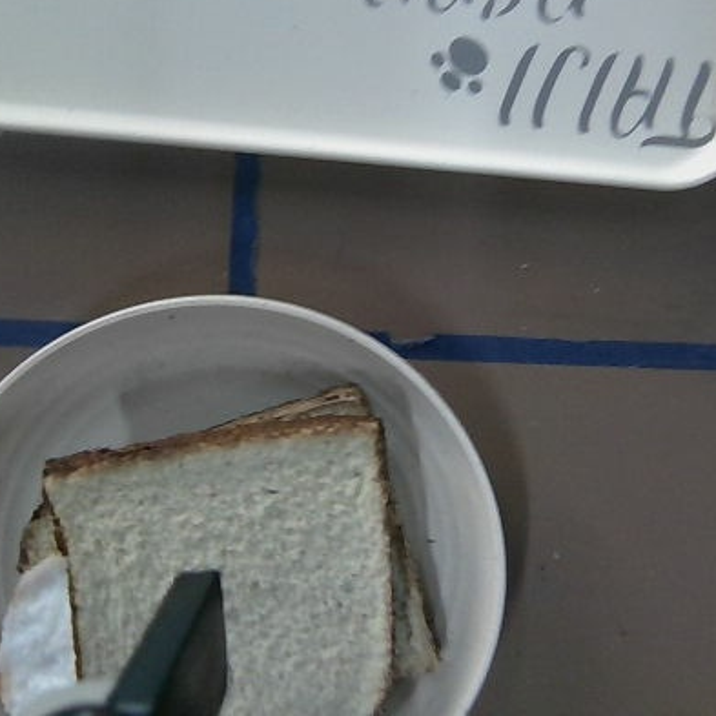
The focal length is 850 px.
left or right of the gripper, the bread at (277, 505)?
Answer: Left
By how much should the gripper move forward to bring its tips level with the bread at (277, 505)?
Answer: Roughly 0.122 m
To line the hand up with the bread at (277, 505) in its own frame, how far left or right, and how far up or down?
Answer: Left 0.058 m, then down 0.032 m
